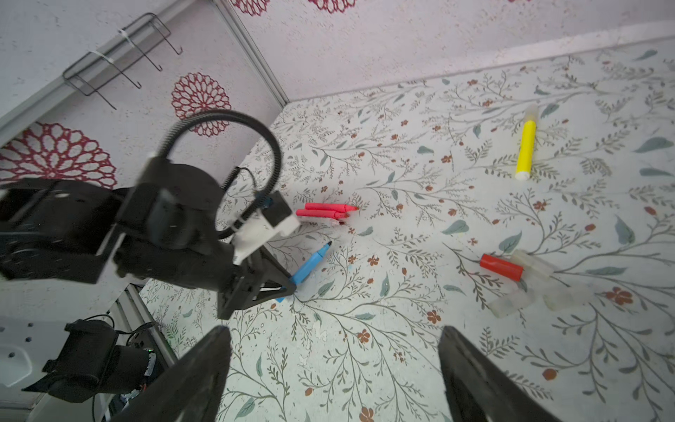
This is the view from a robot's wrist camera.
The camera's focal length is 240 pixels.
pixel 96,52 camera distance (mm): 519
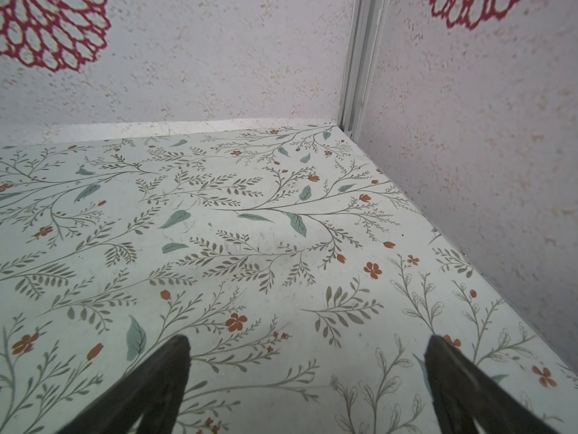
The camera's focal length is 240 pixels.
pixel 468,81 camera distance (mm): 258
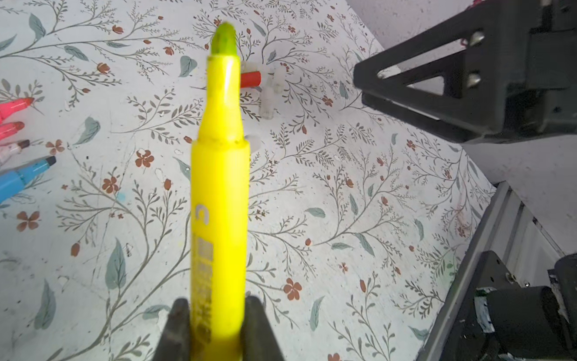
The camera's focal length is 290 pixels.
pixel 89,91 camera distance (mm): 220
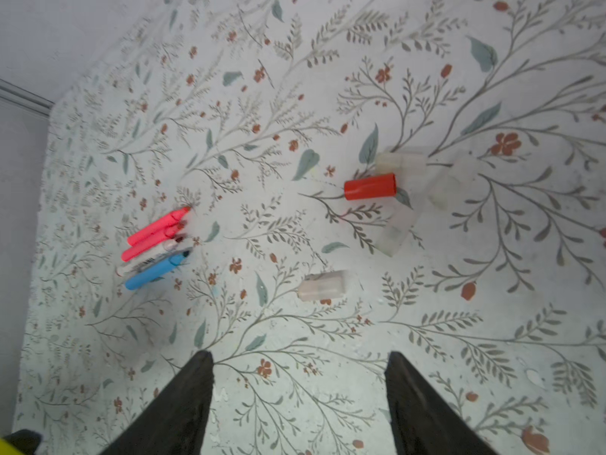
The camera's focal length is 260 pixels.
pixel 226,72 camera distance (mm): 311
